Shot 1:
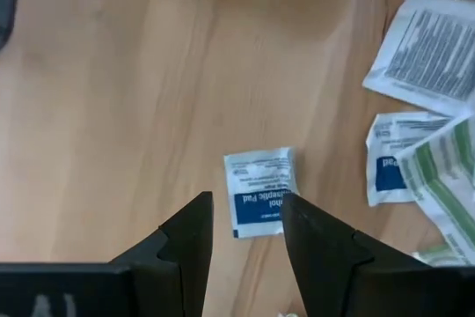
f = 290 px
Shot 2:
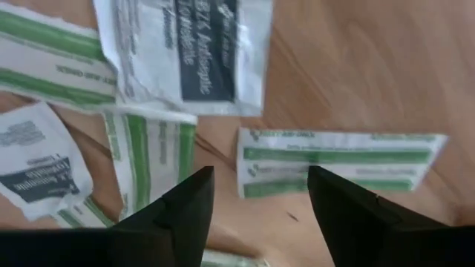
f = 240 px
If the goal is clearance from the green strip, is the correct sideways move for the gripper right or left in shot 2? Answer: left
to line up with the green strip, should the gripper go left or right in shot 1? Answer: right
